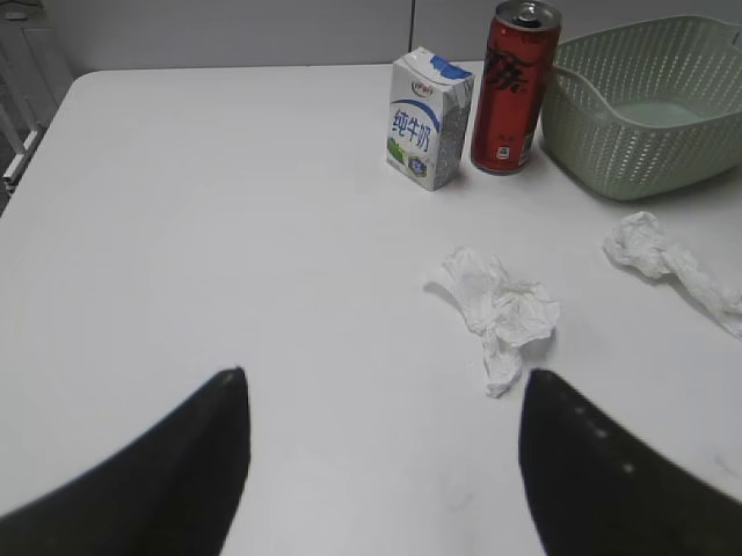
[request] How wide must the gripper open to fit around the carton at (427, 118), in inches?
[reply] 2.8 in
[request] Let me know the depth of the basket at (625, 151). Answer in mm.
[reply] 472 mm
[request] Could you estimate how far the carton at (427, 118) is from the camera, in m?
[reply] 0.496 m
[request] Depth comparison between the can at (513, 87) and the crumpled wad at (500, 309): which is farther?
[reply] the can
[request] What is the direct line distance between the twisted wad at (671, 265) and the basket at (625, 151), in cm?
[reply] 10.0 cm
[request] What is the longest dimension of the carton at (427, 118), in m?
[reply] 0.115 m
